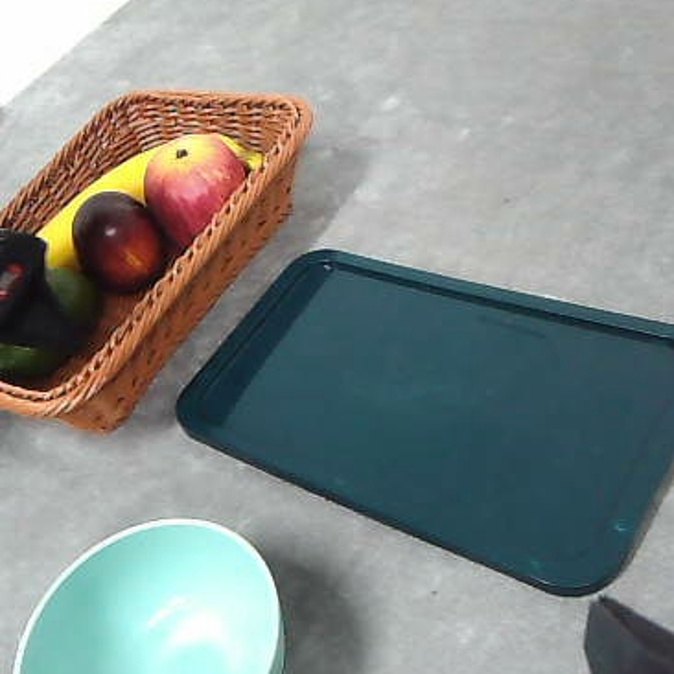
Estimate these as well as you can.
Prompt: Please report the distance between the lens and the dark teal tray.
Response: About 44.1 cm

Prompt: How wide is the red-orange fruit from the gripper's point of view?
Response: About 6.7 cm

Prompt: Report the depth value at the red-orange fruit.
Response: About 53.3 cm

